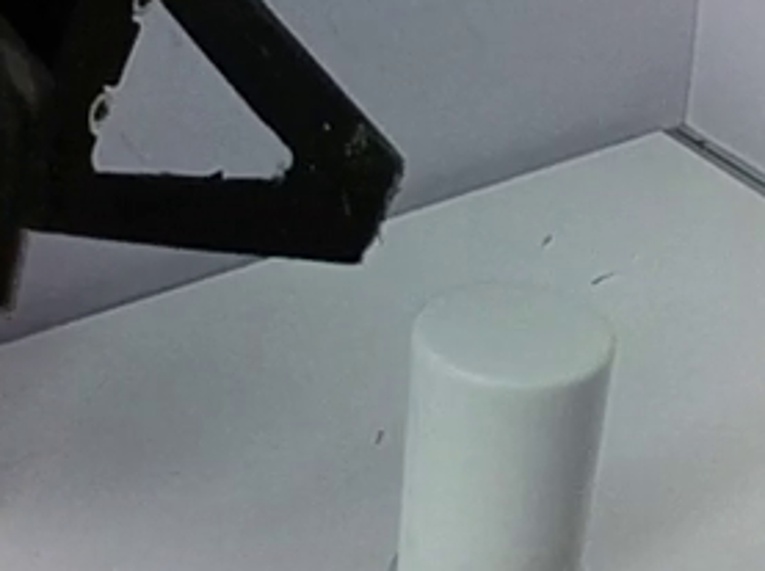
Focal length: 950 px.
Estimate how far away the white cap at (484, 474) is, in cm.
7.1
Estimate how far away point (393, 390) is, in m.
0.597
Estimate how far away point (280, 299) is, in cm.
67.7
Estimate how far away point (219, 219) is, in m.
0.133
